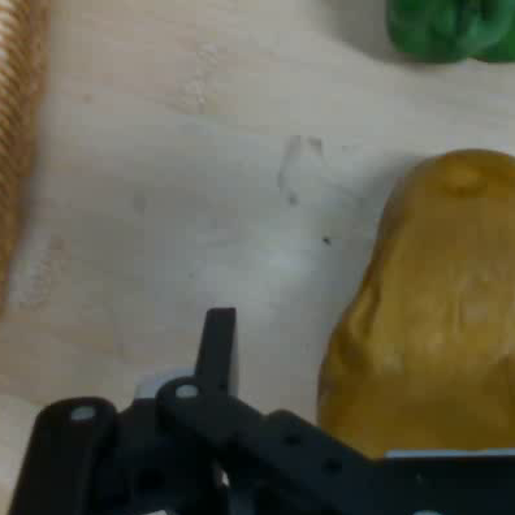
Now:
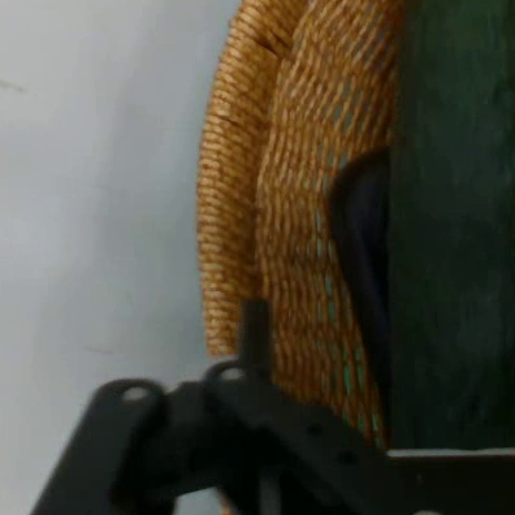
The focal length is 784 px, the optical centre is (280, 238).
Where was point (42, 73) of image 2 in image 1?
out of view
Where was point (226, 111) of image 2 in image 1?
out of view
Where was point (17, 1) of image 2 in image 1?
out of view
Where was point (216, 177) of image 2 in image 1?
out of view
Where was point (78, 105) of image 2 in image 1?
out of view
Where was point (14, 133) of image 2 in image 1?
out of view
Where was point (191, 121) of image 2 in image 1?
out of view
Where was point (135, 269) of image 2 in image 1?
out of view
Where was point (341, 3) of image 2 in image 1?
out of view
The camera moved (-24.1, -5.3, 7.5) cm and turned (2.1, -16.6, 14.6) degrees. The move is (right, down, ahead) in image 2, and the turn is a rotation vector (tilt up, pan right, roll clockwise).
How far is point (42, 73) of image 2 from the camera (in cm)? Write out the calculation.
In image 1: out of view, so can't triangulate
Estimated depth ≈ 29.1 cm
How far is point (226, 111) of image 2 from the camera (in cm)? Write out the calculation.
In image 1: out of view, so can't triangulate
Estimated depth ≈ 22.8 cm
